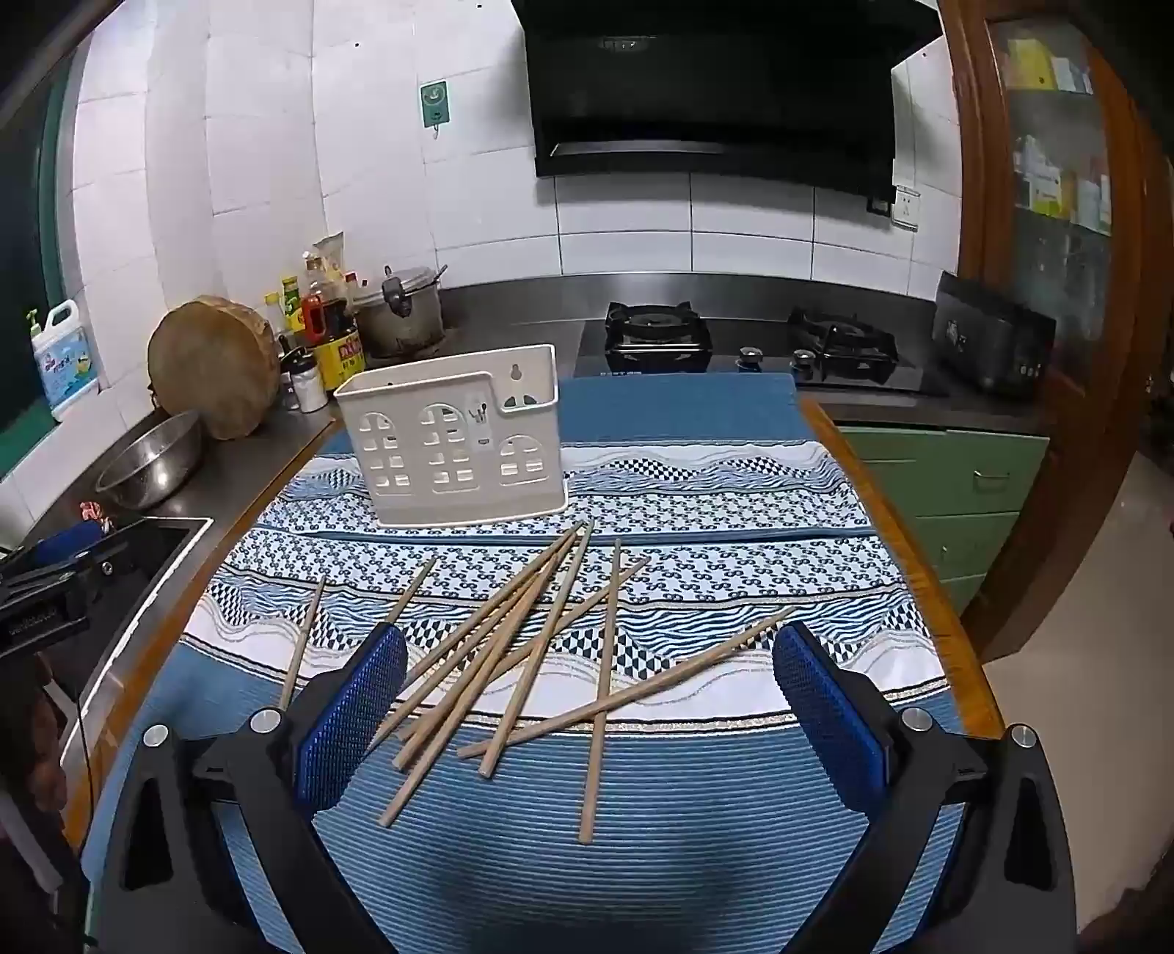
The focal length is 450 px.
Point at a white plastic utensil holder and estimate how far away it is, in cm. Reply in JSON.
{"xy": [454, 442], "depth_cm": 36.7}
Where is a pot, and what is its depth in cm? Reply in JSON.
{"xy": [405, 332], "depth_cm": 93.2}
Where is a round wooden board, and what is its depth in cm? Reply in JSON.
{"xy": [210, 352], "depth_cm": 59.7}
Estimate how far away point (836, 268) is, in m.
0.95
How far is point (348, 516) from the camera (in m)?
0.43
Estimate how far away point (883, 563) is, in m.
0.33
